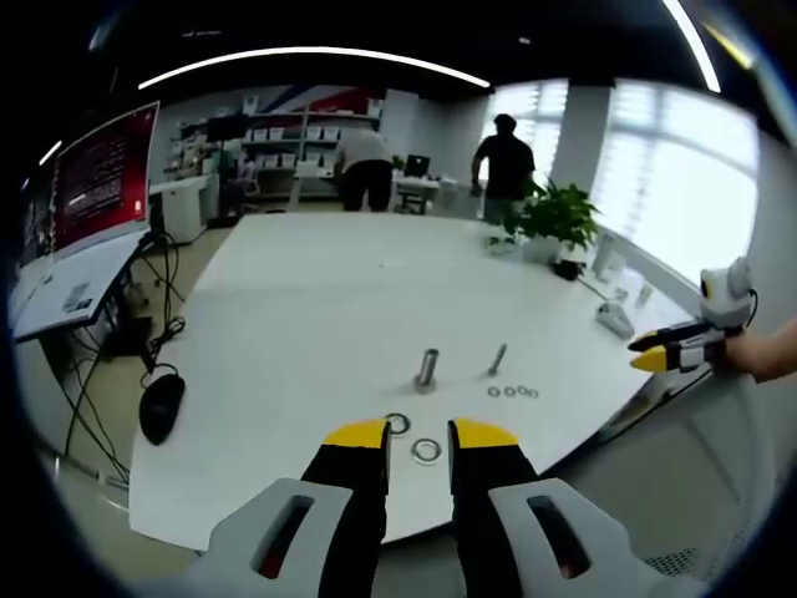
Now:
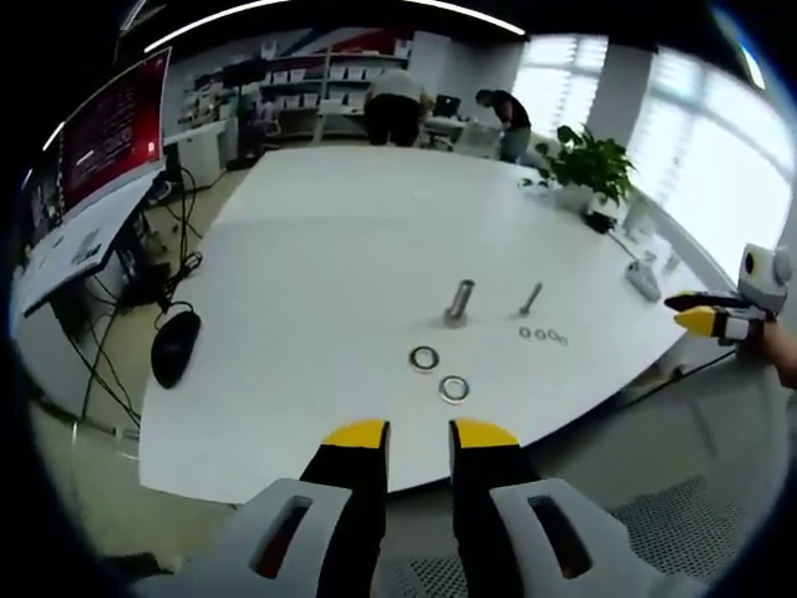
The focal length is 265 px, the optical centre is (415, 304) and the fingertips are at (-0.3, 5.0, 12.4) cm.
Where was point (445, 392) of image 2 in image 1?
[418, 454]
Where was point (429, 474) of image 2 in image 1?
[418, 526]
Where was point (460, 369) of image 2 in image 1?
[431, 432]
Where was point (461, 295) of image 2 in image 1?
[427, 363]
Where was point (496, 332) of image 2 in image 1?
[465, 394]
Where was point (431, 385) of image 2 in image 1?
[404, 449]
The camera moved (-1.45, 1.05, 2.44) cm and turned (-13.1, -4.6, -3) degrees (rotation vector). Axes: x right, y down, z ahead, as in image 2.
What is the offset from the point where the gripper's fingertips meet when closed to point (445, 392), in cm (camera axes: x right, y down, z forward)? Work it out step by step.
Same point in image 1: (418, 454)
Lens distortion: too large to triangulate
Depth ~ 28.1 cm
Right of the camera ~ 3.4 cm
Down from the camera ~ 9.7 cm
From the fingertips = (right, down, depth) - fingertips = (3.4, 9.7, 28.1) - (-0.3, 5.0, 12.4) = (3.7, 4.7, 15.7) cm
Is that point where the fingertips would close? no
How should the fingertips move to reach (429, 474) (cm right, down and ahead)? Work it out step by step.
Same point in image 1: (418, 526)
Lens distortion: too large to triangulate
Depth ~ 21.5 cm
Right of the camera ~ 1.3 cm
Down from the camera ~ 16.1 cm
From the fingertips = (right, down, depth) - fingertips = (1.3, 16.1, 21.5) - (-0.3, 5.0, 12.4) = (1.6, 11.1, 9.1) cm
Is that point where the fingertips would close? no
